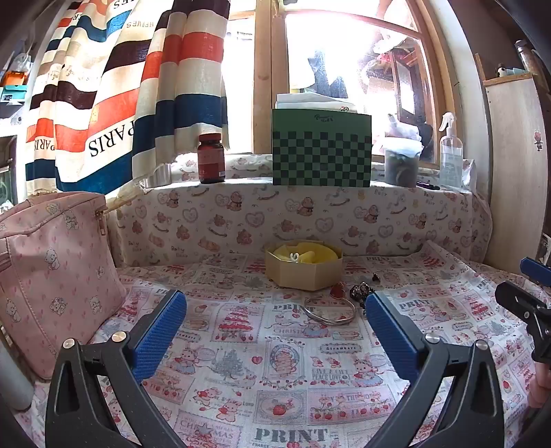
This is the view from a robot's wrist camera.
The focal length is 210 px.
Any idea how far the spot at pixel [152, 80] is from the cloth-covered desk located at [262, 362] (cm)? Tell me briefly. roughly 46.0cm
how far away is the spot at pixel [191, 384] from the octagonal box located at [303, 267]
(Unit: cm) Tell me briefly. Just about 20.2cm.
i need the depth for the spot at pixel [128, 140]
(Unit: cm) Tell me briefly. Estimated at 36.2cm.
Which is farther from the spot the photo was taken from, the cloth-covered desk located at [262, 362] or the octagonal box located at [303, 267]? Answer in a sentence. It would be the octagonal box.
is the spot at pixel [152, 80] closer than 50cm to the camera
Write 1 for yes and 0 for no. 1
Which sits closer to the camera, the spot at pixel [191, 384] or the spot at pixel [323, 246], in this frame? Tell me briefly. the spot at pixel [191, 384]
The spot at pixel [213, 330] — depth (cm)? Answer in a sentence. It's roughly 21.4cm from the lens.
